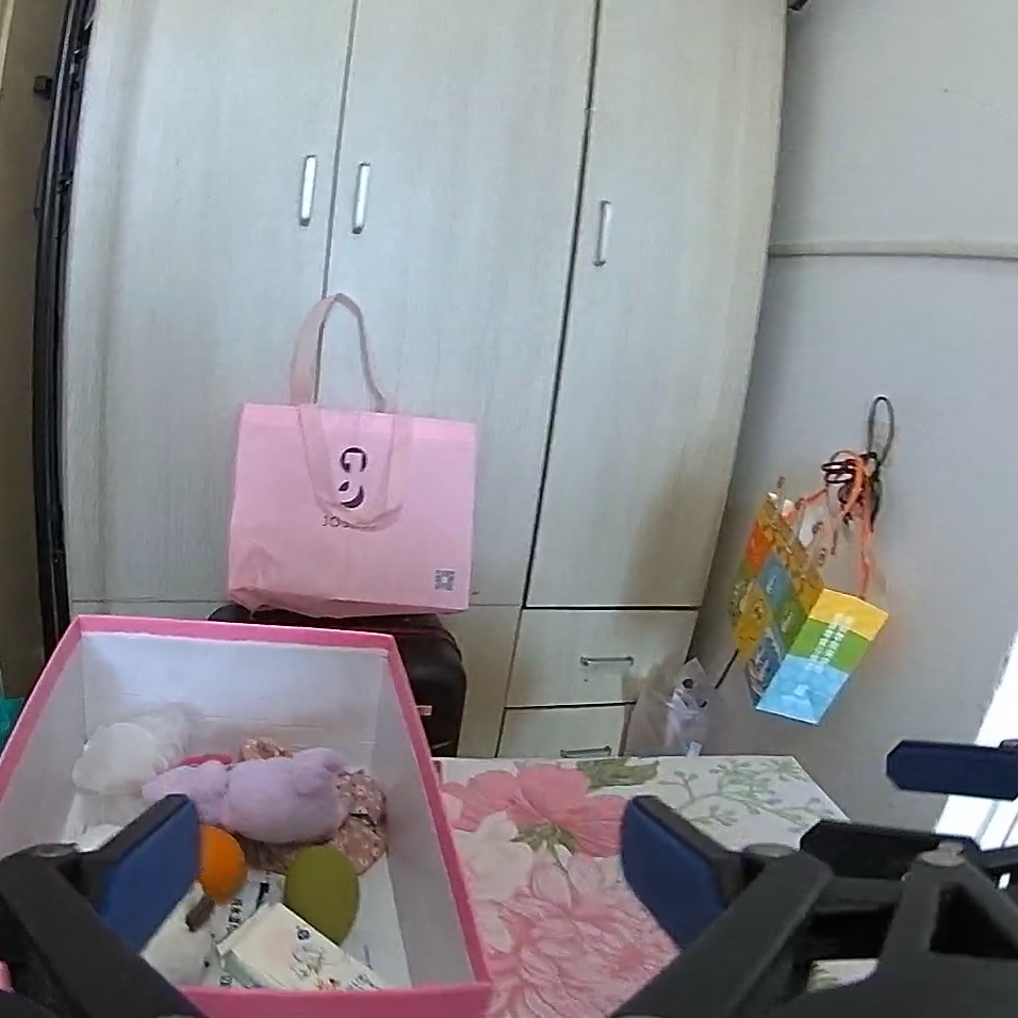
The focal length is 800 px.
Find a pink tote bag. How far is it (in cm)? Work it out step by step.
Position in the image: (349, 520)
Opposite edges: (236, 450), (474, 463)
Size in pixels = √((474 - 236)² + (463 - 450)²) = 238 px
Actual size ≈ 31.3 cm
Distance from the camera = focal length × actual size / size in pixels = 800 × 31.3 / 238 = 105.2 cm
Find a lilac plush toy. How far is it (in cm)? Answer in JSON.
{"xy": [261, 799], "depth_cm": 39.2}
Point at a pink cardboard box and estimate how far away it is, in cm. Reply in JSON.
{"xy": [308, 688], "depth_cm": 50.8}
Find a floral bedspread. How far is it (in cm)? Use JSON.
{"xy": [568, 938], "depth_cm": 42.2}
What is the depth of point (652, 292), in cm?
109.3
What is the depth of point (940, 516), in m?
0.78
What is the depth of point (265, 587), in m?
1.00
